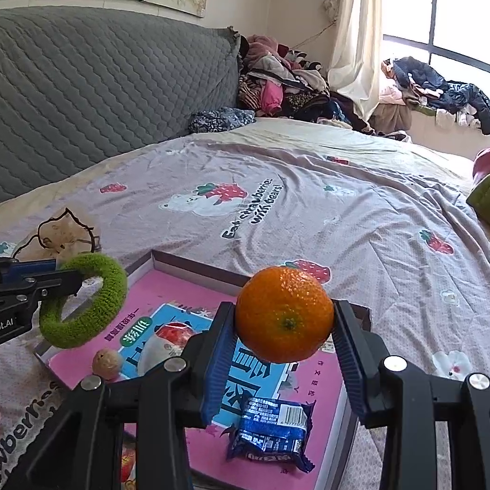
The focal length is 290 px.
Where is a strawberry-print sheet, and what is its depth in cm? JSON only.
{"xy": [400, 246], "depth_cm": 48.5}
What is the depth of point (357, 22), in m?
1.937
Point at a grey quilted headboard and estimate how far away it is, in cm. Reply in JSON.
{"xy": [77, 114], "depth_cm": 68.3}
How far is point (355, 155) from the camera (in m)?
1.038
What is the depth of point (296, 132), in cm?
131.2
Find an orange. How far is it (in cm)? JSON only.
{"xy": [284, 309], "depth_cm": 10.2}
